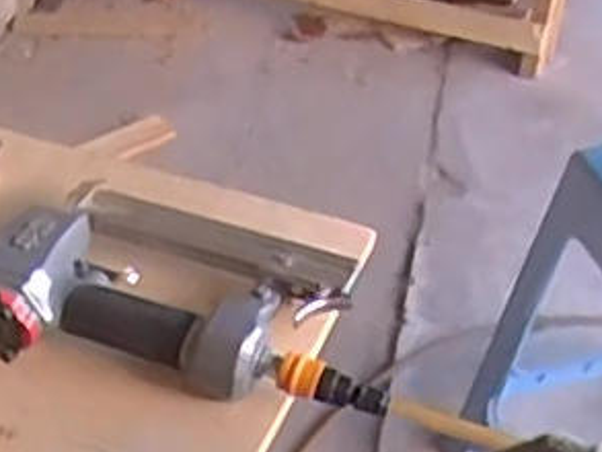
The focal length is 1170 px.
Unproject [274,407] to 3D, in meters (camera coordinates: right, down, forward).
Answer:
(-0.016, 0.111, 0.715)

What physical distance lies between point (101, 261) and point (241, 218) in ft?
0.342

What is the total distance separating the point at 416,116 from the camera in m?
1.844

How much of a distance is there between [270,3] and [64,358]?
54.15 inches

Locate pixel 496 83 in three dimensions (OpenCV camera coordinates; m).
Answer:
(0.302, -0.224, 1.913)

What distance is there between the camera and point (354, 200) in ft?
6.153

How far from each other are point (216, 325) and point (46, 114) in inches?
53.41

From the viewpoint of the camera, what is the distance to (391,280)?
171.6 cm

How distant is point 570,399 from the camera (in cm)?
151.3

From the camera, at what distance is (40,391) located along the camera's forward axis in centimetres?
71.1

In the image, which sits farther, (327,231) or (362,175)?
(362,175)

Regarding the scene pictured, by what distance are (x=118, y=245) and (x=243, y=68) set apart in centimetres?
120.6

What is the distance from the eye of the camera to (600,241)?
1116 mm

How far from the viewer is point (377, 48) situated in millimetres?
1948

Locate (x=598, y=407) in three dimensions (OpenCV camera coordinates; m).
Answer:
(0.366, 0.227, 1.514)

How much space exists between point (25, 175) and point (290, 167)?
108.4cm

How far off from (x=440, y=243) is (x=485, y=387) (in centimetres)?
32.6

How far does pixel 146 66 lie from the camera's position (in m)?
1.978

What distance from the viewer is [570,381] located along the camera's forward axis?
1.492 meters
